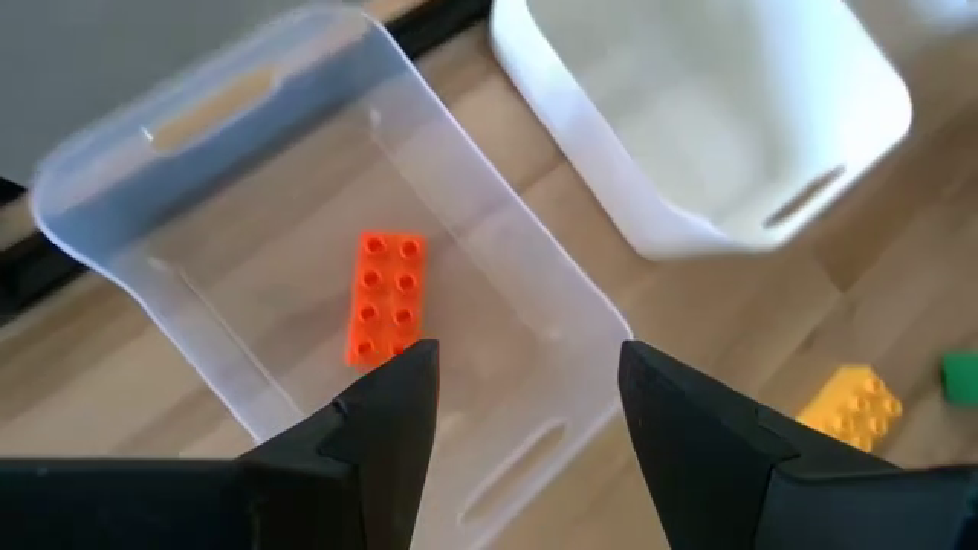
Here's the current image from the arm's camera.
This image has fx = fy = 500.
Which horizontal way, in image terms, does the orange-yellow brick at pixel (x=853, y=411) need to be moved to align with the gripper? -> Left
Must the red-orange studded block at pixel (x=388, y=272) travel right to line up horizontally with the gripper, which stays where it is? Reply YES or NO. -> YES
